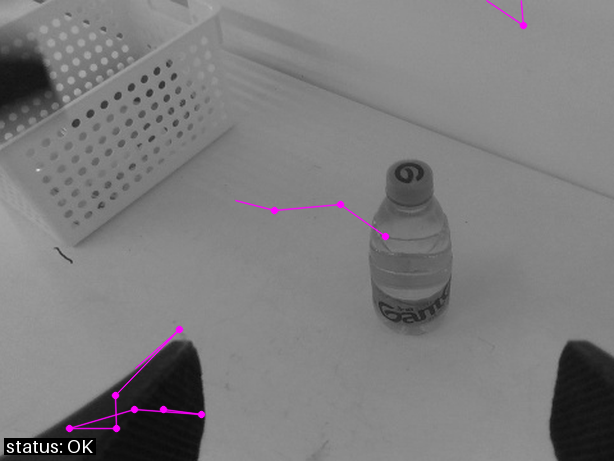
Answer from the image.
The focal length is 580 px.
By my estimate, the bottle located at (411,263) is 41 centimetres from the camera.
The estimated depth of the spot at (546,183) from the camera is 58 centimetres.
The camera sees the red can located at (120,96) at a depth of 54 centimetres.
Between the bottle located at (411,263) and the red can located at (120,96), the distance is 31 centimetres.
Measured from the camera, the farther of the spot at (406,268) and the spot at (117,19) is the spot at (117,19).
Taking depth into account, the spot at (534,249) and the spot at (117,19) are 54 centimetres apart.
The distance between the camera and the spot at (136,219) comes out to 60 centimetres.
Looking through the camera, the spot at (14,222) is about 62 centimetres away.
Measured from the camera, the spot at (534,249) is 53 centimetres away.
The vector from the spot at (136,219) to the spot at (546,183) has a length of 42 centimetres.
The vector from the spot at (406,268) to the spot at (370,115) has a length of 31 centimetres.
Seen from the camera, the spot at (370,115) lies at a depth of 68 centimetres.
